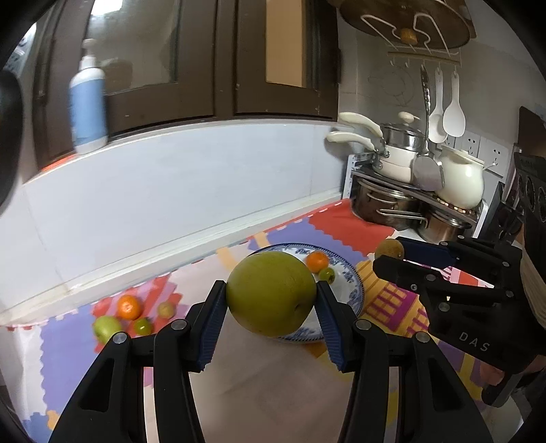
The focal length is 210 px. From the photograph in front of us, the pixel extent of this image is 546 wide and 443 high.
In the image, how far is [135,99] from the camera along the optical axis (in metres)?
0.250

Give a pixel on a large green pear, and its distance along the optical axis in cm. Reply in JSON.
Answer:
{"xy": [271, 295], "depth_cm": 9.7}

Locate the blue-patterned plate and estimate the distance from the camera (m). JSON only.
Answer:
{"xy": [355, 290], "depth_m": 0.317}

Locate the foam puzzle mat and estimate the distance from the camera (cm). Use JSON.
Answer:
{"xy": [239, 368], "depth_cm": 21.7}

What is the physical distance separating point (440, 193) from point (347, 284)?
32.1 cm

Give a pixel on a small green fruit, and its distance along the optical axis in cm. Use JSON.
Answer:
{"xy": [327, 273], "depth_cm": 33.2}

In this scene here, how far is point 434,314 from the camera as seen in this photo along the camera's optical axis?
0.075 metres

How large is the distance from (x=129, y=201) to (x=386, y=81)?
0.702m

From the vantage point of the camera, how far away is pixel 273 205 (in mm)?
468

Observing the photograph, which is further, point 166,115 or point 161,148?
point 166,115

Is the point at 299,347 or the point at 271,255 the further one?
the point at 299,347

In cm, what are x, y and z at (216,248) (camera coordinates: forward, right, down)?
(39.7, -10.4, 3.4)

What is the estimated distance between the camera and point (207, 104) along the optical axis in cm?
33.7

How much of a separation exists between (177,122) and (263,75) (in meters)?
0.218

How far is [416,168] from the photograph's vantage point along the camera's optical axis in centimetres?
39.6

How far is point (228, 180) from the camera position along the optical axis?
37.0 centimetres

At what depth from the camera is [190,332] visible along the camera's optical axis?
7.2cm

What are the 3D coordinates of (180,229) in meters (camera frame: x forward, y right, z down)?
(0.351, -0.161, -0.003)

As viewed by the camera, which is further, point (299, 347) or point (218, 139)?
point (218, 139)

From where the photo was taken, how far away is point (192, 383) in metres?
0.192

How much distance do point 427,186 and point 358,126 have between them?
0.880 feet
